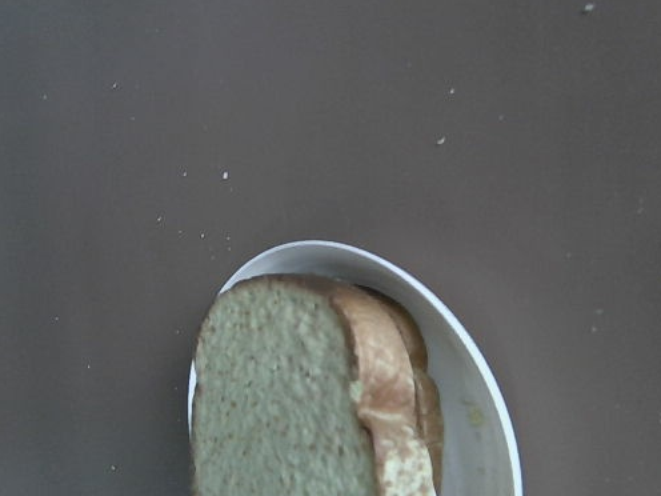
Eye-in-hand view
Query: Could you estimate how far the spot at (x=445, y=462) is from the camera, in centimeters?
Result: 28.2 centimeters, roughly.
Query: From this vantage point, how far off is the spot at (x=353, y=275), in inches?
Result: That's 11.8 inches.
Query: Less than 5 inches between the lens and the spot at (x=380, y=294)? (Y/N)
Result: N
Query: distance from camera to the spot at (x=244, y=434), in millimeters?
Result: Approximately 202 millimeters.
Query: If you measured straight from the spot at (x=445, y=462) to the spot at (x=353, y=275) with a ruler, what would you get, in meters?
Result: Just about 0.095 meters.
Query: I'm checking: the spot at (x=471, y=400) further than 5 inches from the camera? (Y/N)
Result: Y
